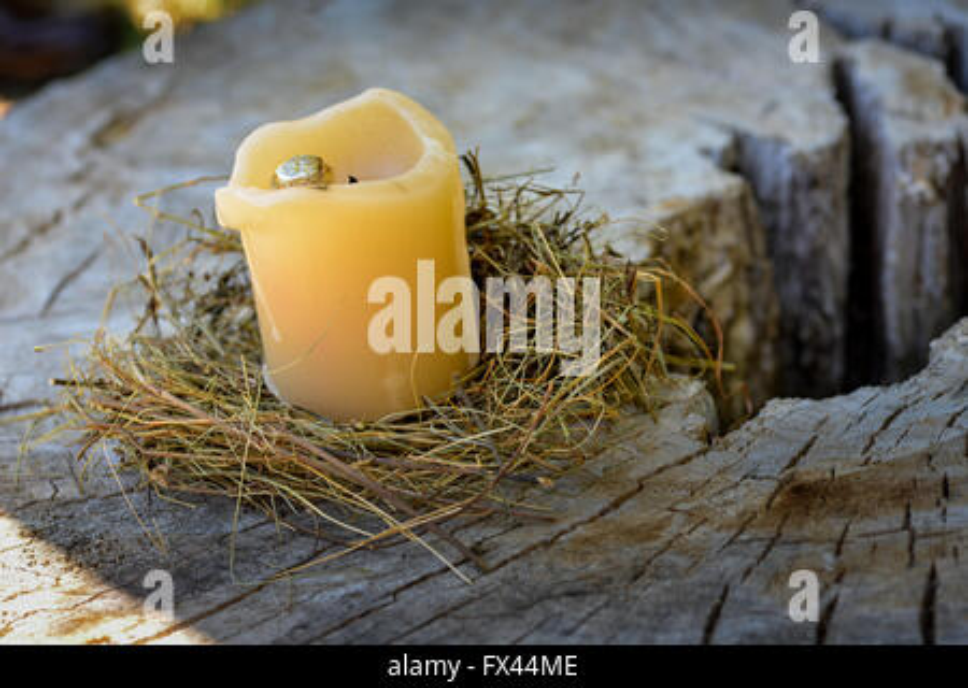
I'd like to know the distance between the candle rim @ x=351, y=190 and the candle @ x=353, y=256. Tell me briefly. Just about 0.02 m.
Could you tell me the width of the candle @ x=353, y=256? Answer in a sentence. It measures about 0.06 m.
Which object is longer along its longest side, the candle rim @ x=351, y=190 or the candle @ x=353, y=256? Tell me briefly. The candle, I'd say.
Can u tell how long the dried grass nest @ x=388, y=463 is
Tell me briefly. About 0.20 m.
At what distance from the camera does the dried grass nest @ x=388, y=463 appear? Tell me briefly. Around 0.47 m.
